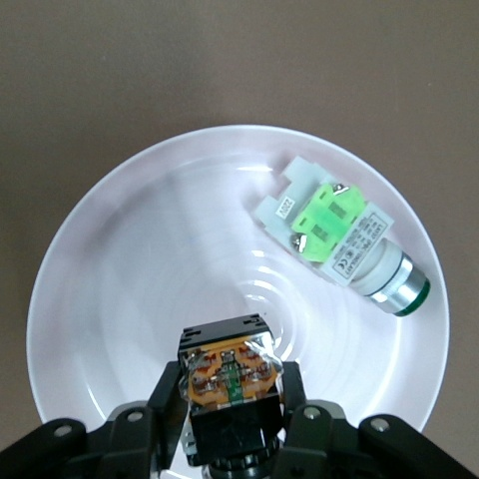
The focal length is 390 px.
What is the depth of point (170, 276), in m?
0.175
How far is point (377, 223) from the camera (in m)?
0.161
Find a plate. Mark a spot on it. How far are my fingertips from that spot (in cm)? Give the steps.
Where the fingertips would meet: pixel (232, 381), depth ≈ 16.4 cm
Plate: pixel (163, 251), depth ≈ 17.4 cm
Forward = object depth - fingertip depth = 17.4 - 16.4 = 1.0 cm
Right of the fingertips ≈ -3.2 cm
Down from the fingertips ≈ -5.5 cm
Straight-line distance = √(forward² + right² + down²) = √(1.0² + (-3.2)² + (-5.5)²) = 6.4 cm
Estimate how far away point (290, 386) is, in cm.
13.6
